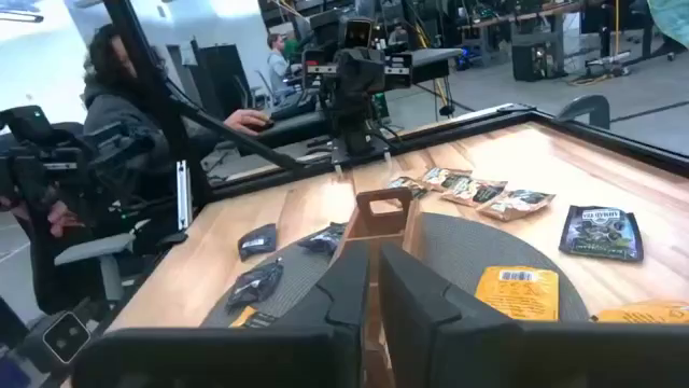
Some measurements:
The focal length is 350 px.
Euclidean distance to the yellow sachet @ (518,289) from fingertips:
0.248 meters
